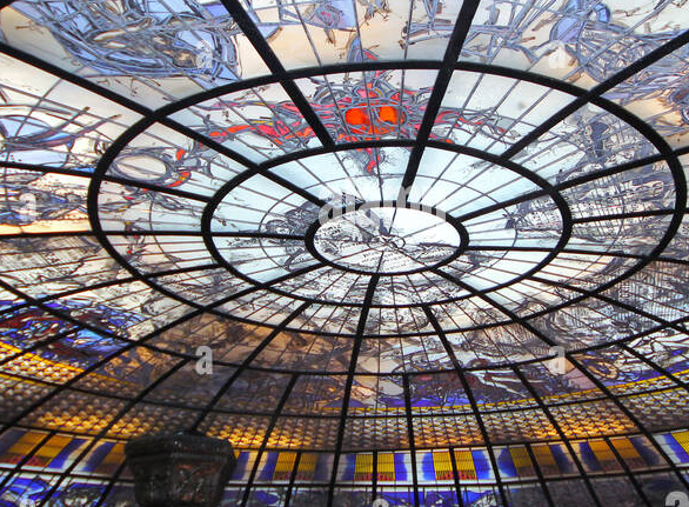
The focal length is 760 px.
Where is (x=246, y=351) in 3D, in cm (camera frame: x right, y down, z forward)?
(-136, 137, 1079)

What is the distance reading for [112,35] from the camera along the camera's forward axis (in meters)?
5.21

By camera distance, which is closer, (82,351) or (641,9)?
(641,9)

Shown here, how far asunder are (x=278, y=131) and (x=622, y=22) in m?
2.83

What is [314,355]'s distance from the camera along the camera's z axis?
11103mm

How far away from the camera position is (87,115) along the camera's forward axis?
20.0 ft

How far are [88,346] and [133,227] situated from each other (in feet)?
10.5

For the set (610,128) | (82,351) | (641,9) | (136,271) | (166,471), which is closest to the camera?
(641,9)

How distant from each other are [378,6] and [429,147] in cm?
185

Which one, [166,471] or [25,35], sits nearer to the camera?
[25,35]

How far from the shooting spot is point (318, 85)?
19.1 ft

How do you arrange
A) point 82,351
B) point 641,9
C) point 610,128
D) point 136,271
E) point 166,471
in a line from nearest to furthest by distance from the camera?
point 641,9
point 610,128
point 166,471
point 136,271
point 82,351

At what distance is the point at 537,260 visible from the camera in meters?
8.34

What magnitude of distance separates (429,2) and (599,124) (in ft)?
6.51

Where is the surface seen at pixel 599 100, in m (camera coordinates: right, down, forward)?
(1.97, -1.18, 5.79)

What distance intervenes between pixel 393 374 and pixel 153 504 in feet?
17.1

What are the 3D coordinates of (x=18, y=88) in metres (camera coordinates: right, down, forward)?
(-2.38, -1.21, 5.74)

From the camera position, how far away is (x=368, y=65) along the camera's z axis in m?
5.55

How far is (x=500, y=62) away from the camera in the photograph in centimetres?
553

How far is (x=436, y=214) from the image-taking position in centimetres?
765

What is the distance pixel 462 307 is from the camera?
9.61 m

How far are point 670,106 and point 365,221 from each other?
3.18 m
